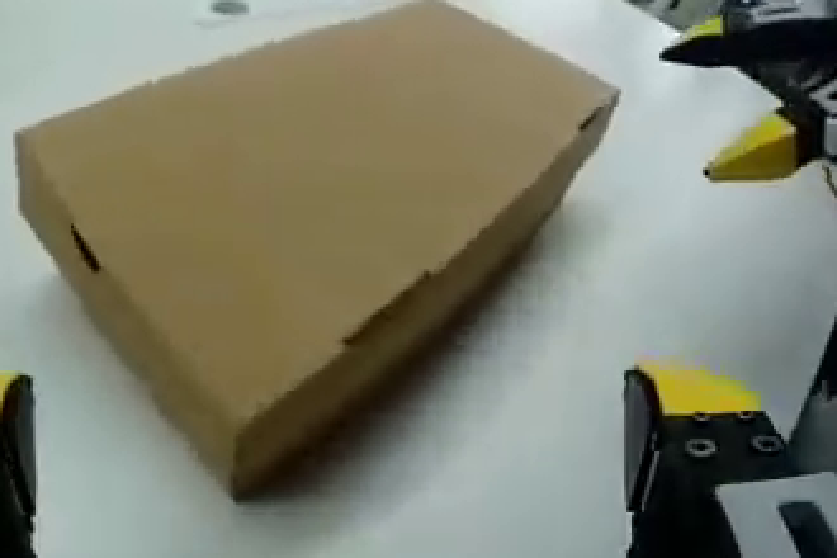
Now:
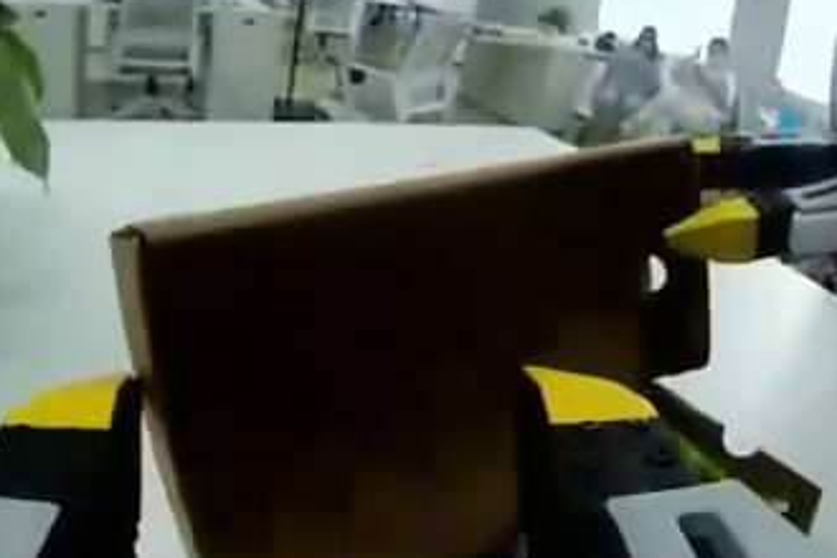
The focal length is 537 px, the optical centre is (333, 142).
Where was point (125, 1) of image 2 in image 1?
out of view
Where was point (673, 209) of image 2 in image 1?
moved
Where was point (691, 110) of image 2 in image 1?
out of view
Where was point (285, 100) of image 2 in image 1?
out of view
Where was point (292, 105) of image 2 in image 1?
out of view
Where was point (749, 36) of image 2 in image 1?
out of view
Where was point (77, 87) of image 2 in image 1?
out of view
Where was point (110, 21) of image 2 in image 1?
out of view
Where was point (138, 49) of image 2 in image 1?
out of view
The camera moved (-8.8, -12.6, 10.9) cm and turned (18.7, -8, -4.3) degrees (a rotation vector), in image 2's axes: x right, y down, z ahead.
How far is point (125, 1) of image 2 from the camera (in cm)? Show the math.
Match in image 1: out of view, so can't triangulate
Depth ≈ 273.2 cm
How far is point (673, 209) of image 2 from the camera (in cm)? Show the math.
Match in image 1: it moved, so can't triangulate
Depth ≈ 22.8 cm
